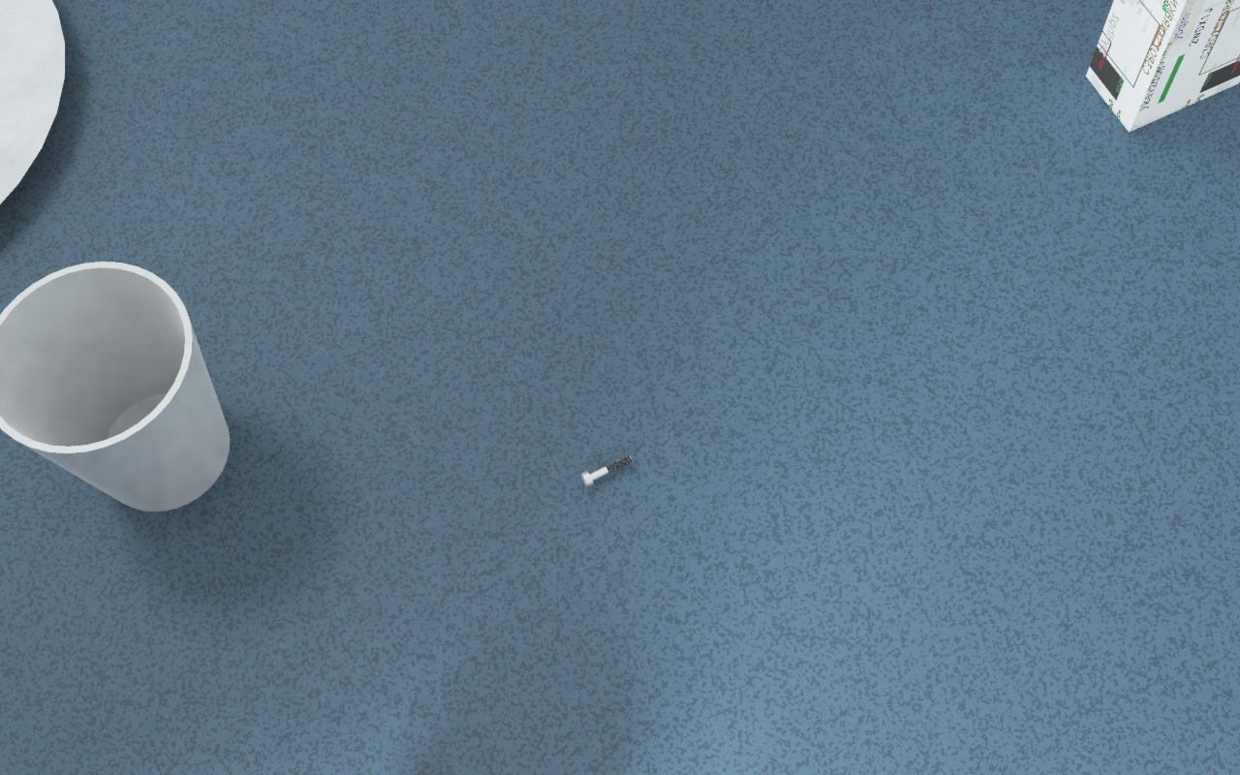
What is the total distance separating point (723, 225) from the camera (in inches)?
29.33

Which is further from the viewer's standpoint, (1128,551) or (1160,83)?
(1160,83)

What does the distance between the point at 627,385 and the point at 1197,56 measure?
316 mm

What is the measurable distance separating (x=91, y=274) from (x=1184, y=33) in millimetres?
503

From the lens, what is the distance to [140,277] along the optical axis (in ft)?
2.079

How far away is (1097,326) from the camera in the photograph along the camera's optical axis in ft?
2.329

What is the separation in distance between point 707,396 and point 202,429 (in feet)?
0.755

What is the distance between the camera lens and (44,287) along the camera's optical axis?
2.079ft

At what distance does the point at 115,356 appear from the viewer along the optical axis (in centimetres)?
68.4

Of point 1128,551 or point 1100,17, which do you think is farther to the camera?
point 1100,17

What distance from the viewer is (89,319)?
0.660 m

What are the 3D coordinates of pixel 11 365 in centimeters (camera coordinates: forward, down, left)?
(63.4, -0.9, 25.9)

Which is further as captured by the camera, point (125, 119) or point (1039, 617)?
point (125, 119)

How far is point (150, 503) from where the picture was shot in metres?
0.679

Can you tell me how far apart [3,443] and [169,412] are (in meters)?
0.151

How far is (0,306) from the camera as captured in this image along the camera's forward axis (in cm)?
74.6

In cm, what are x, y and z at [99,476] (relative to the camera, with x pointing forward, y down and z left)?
(63.2, 3.8, 22.0)
